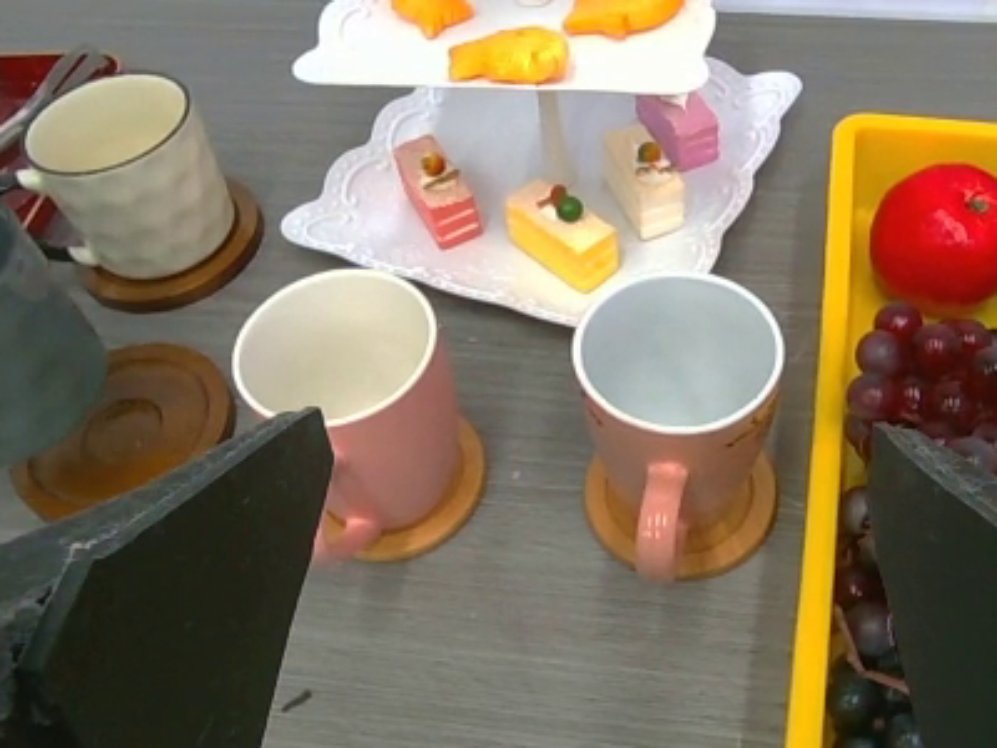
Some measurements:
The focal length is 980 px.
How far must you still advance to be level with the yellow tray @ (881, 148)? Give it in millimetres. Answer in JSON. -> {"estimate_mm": 341}
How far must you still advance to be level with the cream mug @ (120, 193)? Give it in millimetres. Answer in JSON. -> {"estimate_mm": 292}
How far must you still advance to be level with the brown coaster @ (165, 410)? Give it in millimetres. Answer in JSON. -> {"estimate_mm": 204}
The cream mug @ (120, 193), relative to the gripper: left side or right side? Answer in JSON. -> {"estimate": "left"}
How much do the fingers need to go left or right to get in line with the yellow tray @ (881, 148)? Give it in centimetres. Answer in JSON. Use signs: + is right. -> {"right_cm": 15.1}
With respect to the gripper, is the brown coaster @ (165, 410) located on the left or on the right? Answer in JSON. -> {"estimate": "left"}
